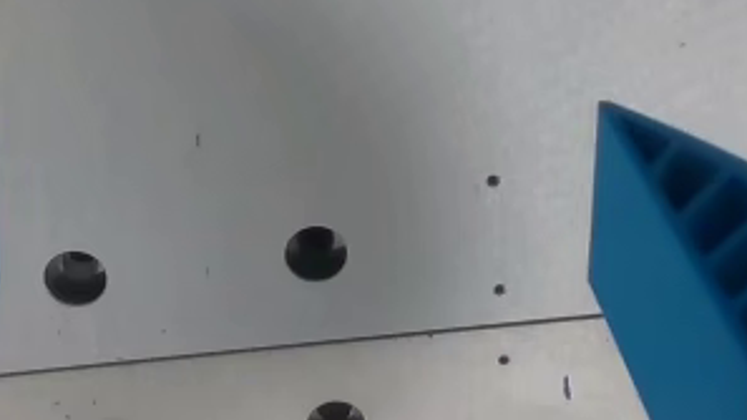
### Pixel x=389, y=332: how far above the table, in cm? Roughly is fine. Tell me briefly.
Measured up from the table, pixel x=389, y=332 is at 0 centimetres.

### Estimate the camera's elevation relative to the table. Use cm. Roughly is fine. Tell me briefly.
The lens's height over the table is 39 centimetres.

